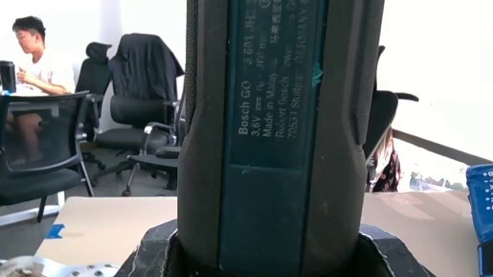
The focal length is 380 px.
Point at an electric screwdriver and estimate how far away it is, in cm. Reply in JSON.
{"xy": [283, 32], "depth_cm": 5.9}
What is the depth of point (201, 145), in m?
0.066
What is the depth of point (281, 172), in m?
0.063
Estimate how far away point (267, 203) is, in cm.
6.5
